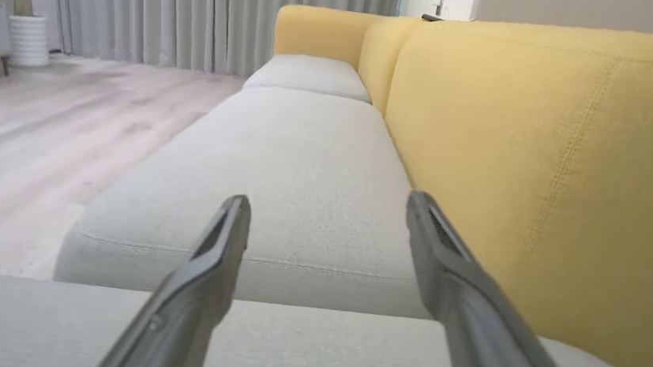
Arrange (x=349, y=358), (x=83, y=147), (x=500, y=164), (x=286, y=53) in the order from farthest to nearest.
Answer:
(x=286, y=53)
(x=83, y=147)
(x=500, y=164)
(x=349, y=358)

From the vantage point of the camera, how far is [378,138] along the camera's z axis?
1.05 metres

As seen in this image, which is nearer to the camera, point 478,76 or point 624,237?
point 624,237

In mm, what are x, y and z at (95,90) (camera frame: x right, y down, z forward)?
(-1448, -584, 2397)

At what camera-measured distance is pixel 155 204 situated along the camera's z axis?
1.873 feet

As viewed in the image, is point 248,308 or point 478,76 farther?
point 478,76

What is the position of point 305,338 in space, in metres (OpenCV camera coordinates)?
(-0.020, 0.141, 0.358)

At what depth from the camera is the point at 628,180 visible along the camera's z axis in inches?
16.85

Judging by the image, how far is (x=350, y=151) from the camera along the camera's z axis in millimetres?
889

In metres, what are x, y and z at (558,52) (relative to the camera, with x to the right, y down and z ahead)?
(0.304, -0.172, 0.504)

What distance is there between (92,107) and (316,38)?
4.656 feet

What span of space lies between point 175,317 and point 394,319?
15.28 inches

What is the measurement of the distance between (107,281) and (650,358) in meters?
0.75

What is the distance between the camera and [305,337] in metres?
0.36

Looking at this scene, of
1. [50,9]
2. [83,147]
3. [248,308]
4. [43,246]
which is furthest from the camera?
[50,9]

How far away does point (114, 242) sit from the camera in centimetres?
51.9

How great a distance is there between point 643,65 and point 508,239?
0.25m

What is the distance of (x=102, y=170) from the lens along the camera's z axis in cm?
141.4

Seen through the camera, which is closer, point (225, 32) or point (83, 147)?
point (83, 147)

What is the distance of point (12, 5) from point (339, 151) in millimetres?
3156

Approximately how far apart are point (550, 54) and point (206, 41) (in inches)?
130.67

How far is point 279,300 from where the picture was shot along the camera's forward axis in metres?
0.51

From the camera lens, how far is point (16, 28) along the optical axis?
2.55 metres
